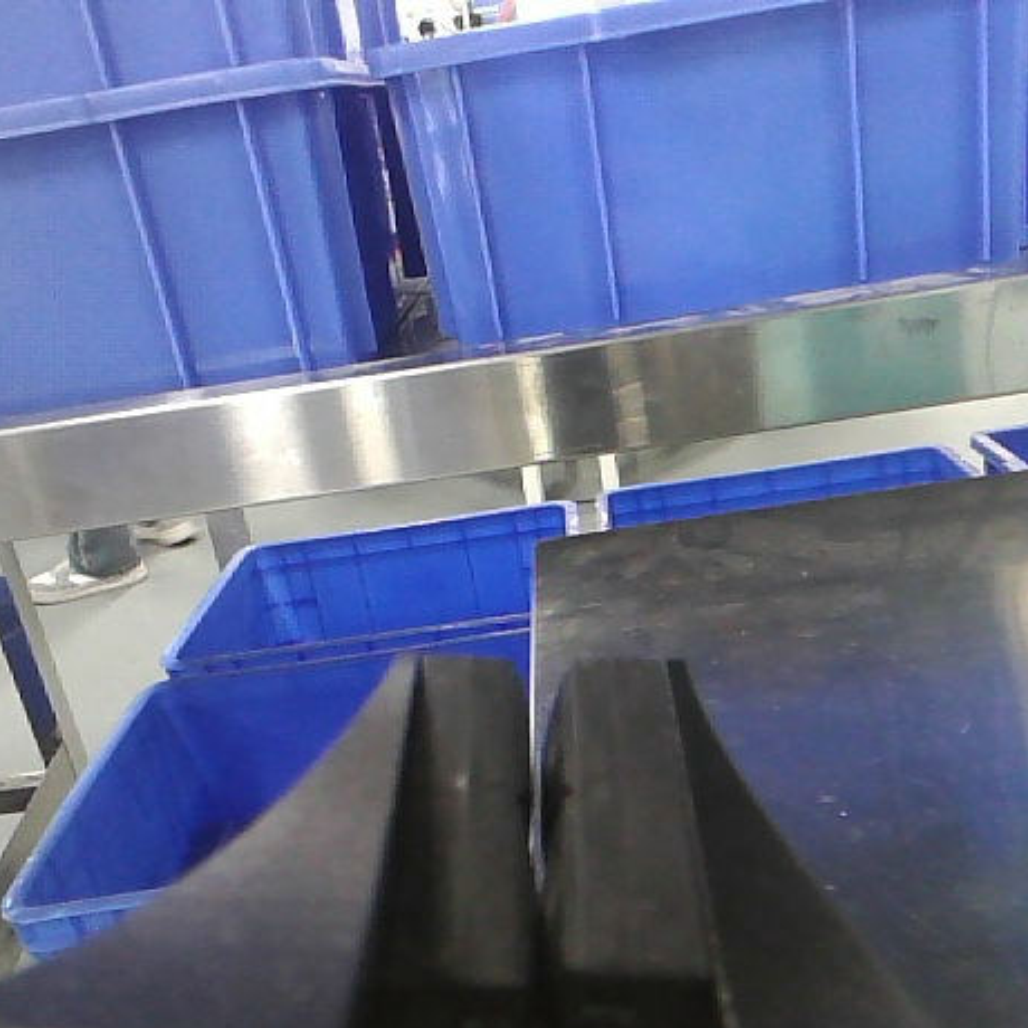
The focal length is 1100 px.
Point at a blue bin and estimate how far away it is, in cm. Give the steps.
Location: (667, 157)
Edges: (415, 199), (1024, 101)
Apparent size = sqrt((1024 - 415)**2 + (199 - 101)**2) = 617 px
True size ~ 32.0 cm
Depth = focal length * true size / apparent size = 1100 * 32.0 / 617 = 57.1 cm
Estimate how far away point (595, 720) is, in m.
0.102
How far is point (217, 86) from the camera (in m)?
0.559
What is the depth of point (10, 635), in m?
1.391
